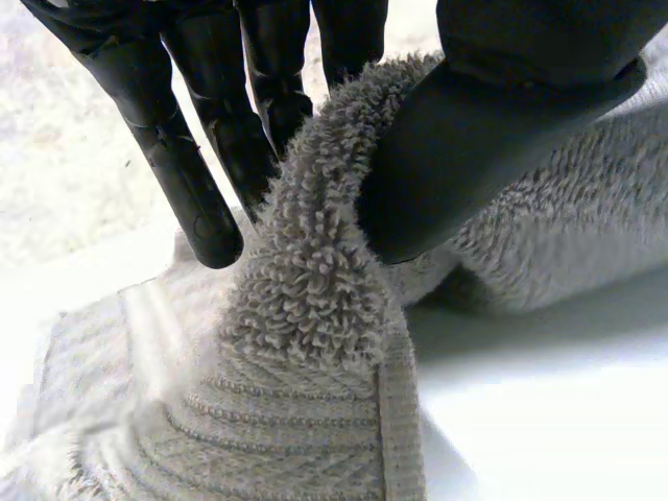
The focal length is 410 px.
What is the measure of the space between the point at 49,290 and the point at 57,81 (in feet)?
1.003

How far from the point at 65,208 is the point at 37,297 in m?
0.210

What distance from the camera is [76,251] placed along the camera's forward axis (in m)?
0.627

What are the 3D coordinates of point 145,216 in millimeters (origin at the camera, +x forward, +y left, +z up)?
(654, 303, 60)

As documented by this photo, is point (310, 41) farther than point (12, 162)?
Yes

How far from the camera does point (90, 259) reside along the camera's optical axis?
0.552 m

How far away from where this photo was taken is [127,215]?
2.113 ft

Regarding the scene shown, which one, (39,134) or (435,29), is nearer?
(39,134)

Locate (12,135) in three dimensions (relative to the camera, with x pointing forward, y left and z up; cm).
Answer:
(56.1, 44.6, 16.4)

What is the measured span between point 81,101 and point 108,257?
23.6 centimetres

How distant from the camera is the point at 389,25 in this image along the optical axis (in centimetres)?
72.4

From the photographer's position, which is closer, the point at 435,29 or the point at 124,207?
the point at 124,207

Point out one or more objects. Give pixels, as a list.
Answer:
- towel (314, 314)

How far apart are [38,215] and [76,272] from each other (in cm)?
16.9

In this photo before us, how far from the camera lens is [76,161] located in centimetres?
59.8

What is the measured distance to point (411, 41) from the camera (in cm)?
74.9

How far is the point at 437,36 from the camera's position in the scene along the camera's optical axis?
0.763m

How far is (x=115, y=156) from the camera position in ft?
2.020
